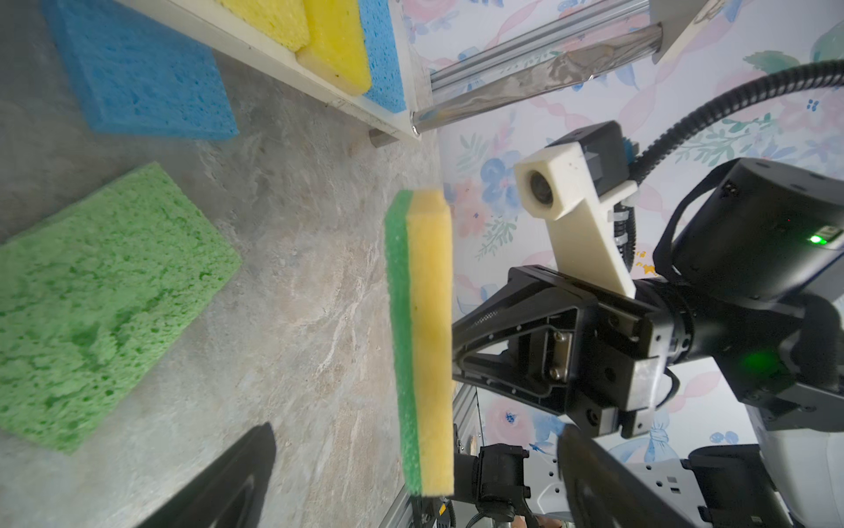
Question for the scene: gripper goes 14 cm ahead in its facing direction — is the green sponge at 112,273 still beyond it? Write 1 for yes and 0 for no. 0
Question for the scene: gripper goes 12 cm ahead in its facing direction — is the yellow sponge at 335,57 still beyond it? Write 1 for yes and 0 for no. 1
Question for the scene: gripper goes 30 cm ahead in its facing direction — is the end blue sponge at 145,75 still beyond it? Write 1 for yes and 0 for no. 0
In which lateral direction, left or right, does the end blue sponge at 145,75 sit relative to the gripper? I'd say left.
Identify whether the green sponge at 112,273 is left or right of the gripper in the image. For the green sponge at 112,273, it's left.
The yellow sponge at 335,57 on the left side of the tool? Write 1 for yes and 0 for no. 1
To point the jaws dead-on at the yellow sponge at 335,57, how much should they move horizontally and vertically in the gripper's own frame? The gripper should go 5.4 cm left and 12.1 cm up.
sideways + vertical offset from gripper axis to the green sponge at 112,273 Aligning the claw with the green sponge at 112,273 in the gripper frame takes 14.6 cm left and 2.2 cm up.
